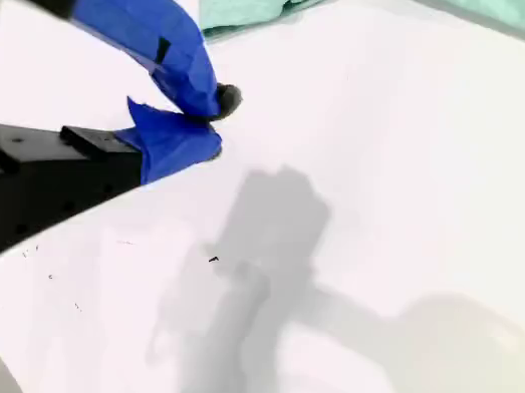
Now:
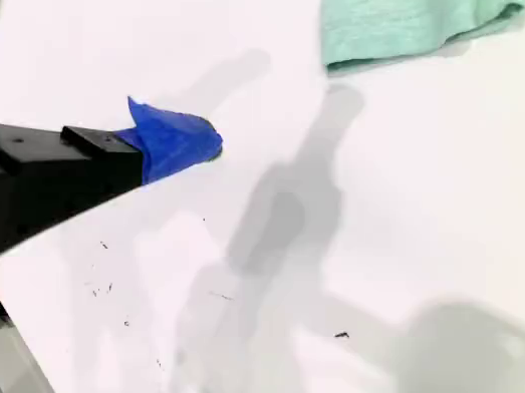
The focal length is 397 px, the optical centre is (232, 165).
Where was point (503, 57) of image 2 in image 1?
[324, 23]
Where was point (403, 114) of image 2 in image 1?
[255, 71]
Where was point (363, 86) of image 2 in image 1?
[230, 49]
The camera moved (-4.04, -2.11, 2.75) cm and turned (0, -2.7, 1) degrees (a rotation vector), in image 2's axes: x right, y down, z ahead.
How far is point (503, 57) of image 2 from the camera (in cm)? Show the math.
Match in image 1: (324, 23)
Lens distortion: small
Corrected for the turn = (324, 23) rotated by (0, 2.7, -1) degrees = (341, 20)
Disparity in x = 341 - 503 = -162 px
Pixels from centre = 341 - 232 = 109 px
Depth = (focal length × move right - pixels from centre × move ahead) / disparity = (397 × (-4.04) - 109 × 2.75) / (-162) = (-1603.88 - 299.75) / (-162) = -1903.63 / (-162) = 11.8 cm
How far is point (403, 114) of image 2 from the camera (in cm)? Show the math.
Match in image 1: (255, 71)
Lens distortion: small
Corrected for the turn = (255, 71) rotated by (0, 2.7, -1) degrees = (272, 70)
Disparity in x = 272 - 403 = -131 px
Pixels from centre = 272 - 232 = 40 px
Depth = (focal length × move right - pixels from centre × move ahead) / disparity = (397 × (-4.04) - 40 × 2.75) / (-131) = (-1603.88 - 110) / (-131) = -1713.88 / (-131) = 13.1 cm
